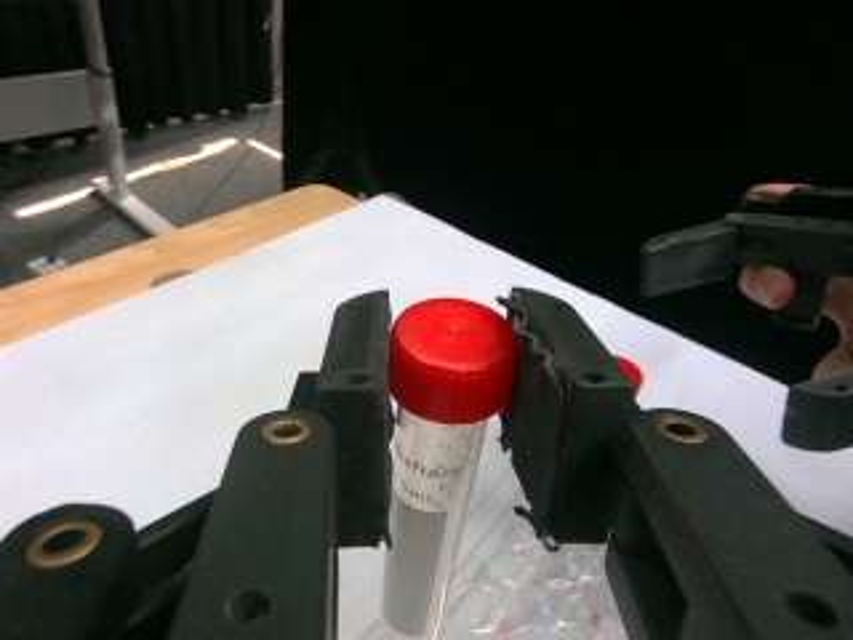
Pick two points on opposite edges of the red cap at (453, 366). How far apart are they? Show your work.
Actual size: about 1.9 cm
Endpoints: (453, 300), (453, 422)
Apparent size = 422 - 300 = 122 px
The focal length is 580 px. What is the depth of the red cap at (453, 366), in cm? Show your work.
Depth = focal length * actual size / apparent size = 580 * 1.9 / 122 = 9.0 cm
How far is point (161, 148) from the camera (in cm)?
212.9
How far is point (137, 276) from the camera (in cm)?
50.1
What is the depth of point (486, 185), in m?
1.242
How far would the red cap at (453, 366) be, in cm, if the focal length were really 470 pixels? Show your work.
Depth = focal length * actual size / apparent size = 470 * 1.9 / 122 = 7.3 cm
